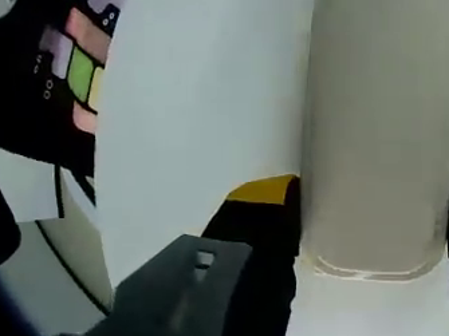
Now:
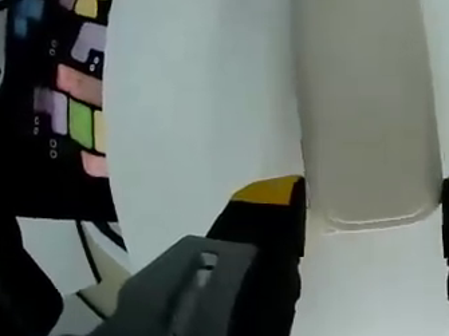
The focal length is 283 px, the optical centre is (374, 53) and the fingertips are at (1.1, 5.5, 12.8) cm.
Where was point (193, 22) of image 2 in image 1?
[215, 3]
